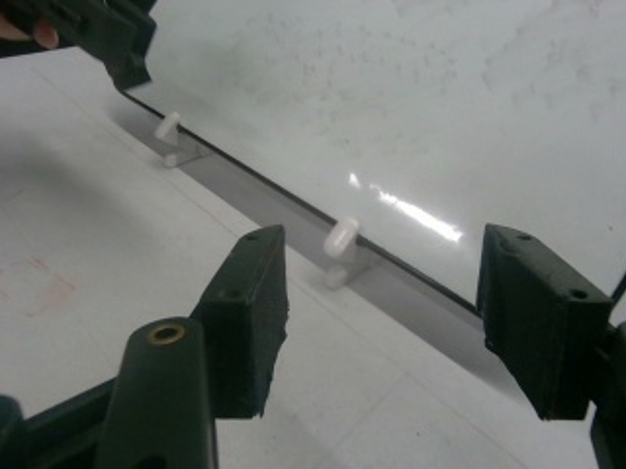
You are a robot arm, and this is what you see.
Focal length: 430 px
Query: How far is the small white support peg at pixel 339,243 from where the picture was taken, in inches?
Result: Approx. 8.3 in
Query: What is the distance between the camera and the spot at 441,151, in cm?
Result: Approx. 20.7 cm
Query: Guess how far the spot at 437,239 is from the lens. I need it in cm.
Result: Approx. 19.6 cm
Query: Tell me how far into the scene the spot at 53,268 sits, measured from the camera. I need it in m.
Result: Approx. 0.244 m
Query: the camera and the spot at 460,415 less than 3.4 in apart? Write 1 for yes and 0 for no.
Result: 0
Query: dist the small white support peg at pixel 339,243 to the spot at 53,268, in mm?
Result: Approx. 159 mm
